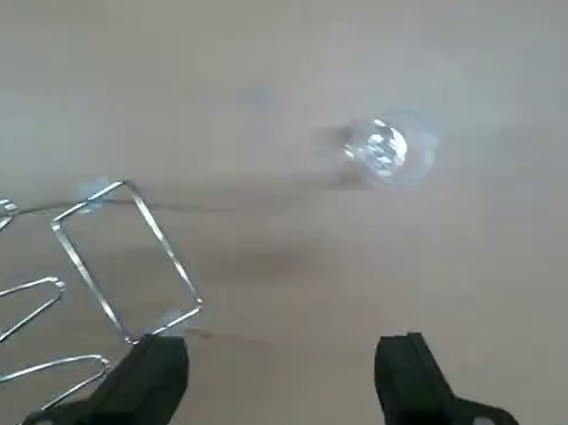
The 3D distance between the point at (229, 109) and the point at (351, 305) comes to 303 mm.
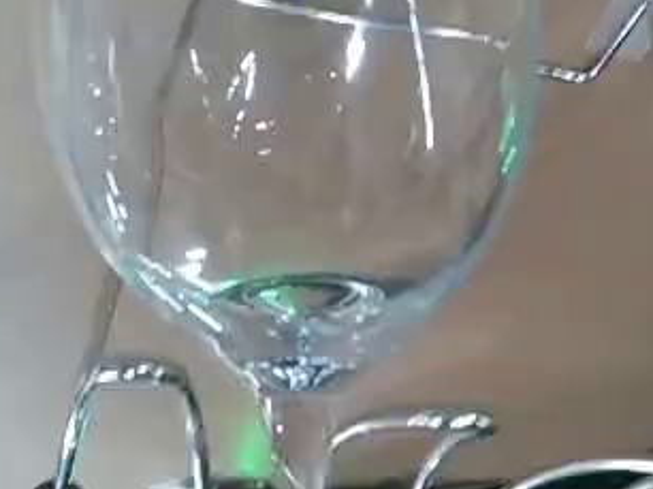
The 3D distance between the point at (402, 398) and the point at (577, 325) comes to 223 mm.
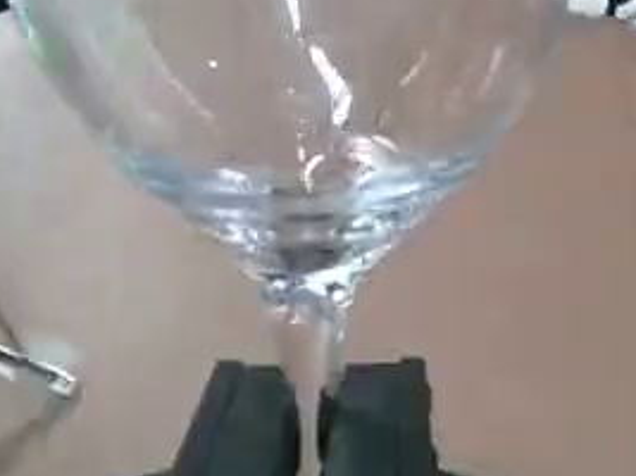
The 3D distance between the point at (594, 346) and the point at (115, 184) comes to 467 mm.
